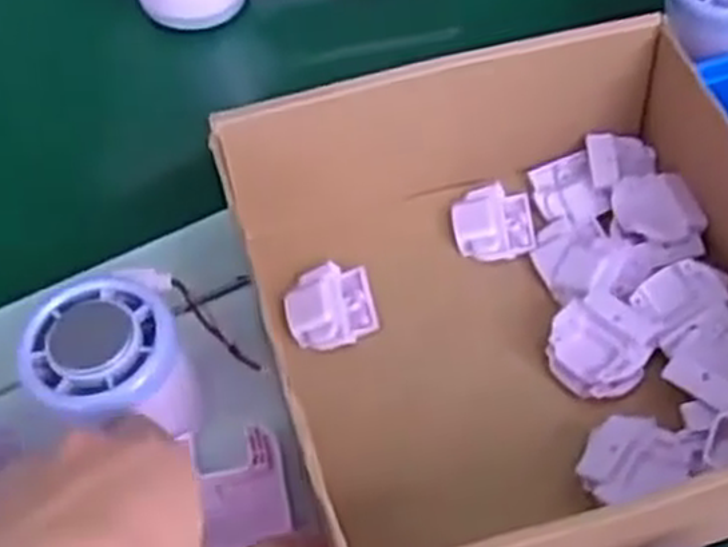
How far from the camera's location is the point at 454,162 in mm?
466

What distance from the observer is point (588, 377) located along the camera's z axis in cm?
40.0

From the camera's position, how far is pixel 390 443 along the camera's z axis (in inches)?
15.80

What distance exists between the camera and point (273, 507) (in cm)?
37.9

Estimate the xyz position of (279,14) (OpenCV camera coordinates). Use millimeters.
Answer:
(-46, -144, 601)

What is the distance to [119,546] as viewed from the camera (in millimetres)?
272

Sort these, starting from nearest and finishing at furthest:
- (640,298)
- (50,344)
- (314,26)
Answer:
(50,344) → (640,298) → (314,26)

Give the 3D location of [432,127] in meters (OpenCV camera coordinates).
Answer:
(0.029, -0.062, 0.452)

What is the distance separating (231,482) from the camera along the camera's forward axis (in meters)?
0.386

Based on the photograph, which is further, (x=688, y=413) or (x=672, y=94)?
(x=672, y=94)

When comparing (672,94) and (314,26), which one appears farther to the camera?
(314,26)

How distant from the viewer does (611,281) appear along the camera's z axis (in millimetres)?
422

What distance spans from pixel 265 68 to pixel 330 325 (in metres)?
0.238

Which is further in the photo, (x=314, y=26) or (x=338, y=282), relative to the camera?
(x=314, y=26)

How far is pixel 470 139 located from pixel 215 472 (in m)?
0.183

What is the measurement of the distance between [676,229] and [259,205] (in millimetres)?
174

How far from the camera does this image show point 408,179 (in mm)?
459

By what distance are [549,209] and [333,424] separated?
138 millimetres

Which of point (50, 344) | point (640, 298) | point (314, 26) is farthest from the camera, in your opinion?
point (314, 26)

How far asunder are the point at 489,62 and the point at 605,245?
91 mm

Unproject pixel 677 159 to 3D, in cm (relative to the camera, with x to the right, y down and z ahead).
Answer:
(14.0, -5.1, 45.9)

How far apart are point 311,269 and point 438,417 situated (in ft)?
0.274

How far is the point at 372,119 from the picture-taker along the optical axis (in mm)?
437
